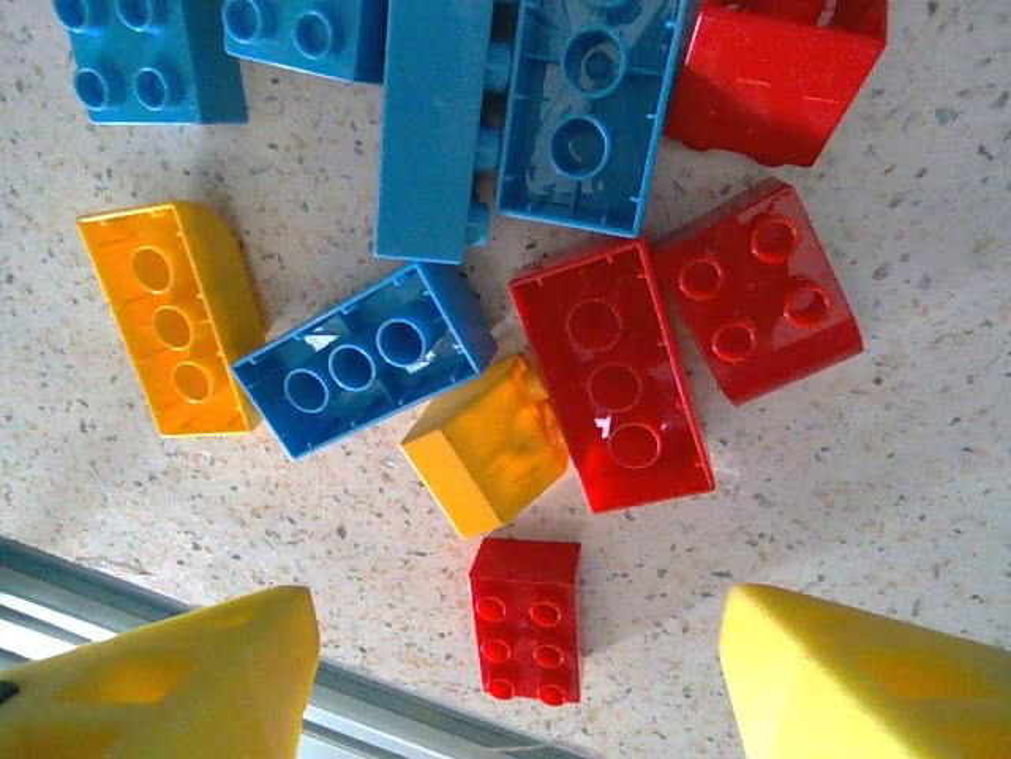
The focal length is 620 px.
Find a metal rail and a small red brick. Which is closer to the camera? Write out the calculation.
Metal rail: at (397, 732), depth ≈ 25.3 cm
Small red brick: at (525, 619), depth ≈ 18.4 cm
Compare the depths: 18.4 < 25.3
Closer to the camera: small red brick
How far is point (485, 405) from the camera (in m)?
0.15
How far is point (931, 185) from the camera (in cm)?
13.5
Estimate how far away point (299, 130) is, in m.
0.16
